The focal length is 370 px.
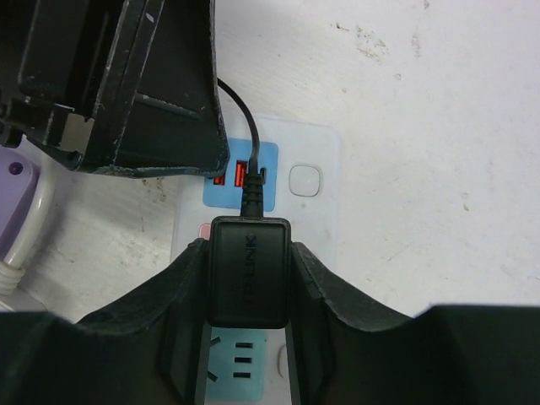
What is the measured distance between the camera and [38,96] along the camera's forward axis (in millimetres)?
78

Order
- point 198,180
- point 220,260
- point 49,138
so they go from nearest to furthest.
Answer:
1. point 49,138
2. point 220,260
3. point 198,180

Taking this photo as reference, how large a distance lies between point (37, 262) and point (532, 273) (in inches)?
11.21

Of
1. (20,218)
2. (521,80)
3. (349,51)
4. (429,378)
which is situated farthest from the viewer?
(521,80)

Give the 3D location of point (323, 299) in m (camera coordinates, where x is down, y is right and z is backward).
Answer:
(0.022, 0.012, -0.084)

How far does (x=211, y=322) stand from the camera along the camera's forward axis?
0.11 metres

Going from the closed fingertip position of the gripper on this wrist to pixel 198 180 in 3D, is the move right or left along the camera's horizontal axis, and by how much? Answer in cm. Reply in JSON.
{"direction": "left", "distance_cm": 2.7}

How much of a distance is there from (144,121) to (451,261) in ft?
0.63

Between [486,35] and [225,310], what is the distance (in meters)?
0.26

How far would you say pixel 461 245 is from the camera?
0.23m

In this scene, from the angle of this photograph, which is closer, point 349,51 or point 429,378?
point 429,378

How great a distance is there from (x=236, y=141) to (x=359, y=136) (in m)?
0.08

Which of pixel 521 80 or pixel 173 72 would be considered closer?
pixel 173 72

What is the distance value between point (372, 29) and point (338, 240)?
13.9cm

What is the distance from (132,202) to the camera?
0.19 meters

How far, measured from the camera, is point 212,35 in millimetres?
121

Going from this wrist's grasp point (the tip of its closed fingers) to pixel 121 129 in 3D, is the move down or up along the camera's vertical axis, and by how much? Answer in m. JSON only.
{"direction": "up", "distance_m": 0.038}

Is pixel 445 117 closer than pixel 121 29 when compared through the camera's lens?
No

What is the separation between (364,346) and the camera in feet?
0.16

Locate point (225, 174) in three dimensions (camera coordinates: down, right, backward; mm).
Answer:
(-14, -22, -182)

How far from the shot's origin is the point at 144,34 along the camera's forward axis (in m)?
0.09

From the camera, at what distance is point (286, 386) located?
189 mm

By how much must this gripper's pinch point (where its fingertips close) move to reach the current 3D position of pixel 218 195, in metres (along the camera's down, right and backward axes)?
(-0.022, -0.017, -0.035)

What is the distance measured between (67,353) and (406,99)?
23.7 cm

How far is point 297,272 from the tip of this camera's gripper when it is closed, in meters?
0.04

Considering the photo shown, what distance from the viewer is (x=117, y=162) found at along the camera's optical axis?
10.6cm

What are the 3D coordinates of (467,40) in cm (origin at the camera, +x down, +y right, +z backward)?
(-11.0, 13.4, -25.1)
